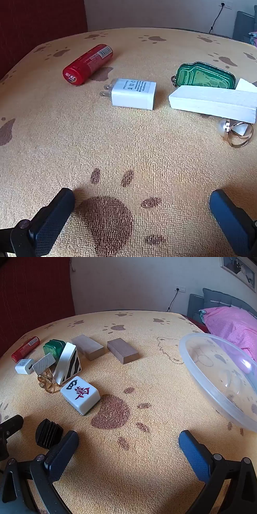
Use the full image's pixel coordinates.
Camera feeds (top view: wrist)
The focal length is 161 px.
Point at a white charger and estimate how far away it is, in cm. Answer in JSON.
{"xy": [132, 94], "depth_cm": 15.1}
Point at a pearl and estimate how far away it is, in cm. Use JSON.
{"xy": [236, 132], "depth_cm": 14.9}
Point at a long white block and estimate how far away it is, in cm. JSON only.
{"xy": [215, 102], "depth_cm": 12.6}
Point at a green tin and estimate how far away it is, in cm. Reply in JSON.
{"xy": [206, 75], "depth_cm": 14.8}
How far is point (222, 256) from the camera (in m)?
0.08
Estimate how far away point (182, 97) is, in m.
0.15
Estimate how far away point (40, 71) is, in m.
0.24
